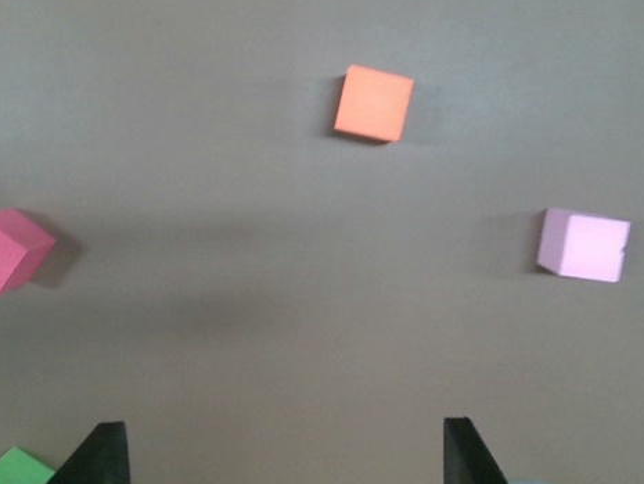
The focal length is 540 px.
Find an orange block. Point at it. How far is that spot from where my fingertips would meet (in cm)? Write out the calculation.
Where the fingertips would meet: at (288, 426), depth ~ 16.4 cm
Orange block: at (373, 104), depth ~ 50.8 cm
Ahead = object depth - fingertip depth = 50.8 - 16.4 = 34.4 cm
Right of the fingertips ~ 5.8 cm
Down from the fingertips ~ -17.9 cm
Distance = sqrt(ahead**2 + right**2 + down**2) = sqrt(34.4**2 + 5.8**2 + (-17.9)**2) = 39.2 cm
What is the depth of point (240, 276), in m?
0.594
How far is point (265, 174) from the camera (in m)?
0.576
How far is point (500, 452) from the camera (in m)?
0.628
